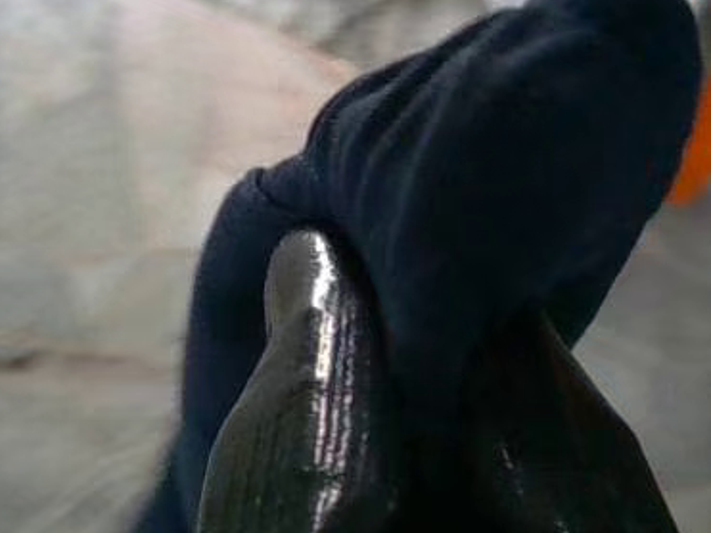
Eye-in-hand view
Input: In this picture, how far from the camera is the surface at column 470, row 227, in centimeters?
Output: It's roughly 6.4 centimeters from the lens.
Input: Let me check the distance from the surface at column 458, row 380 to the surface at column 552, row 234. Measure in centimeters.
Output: Just about 1.5 centimeters.
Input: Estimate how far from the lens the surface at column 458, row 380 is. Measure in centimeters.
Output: It's 6.3 centimeters away.
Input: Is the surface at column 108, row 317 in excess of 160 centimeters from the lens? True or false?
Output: false
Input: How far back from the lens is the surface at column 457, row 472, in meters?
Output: The depth is 0.061 meters.
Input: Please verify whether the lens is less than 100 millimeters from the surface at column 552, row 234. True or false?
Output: true
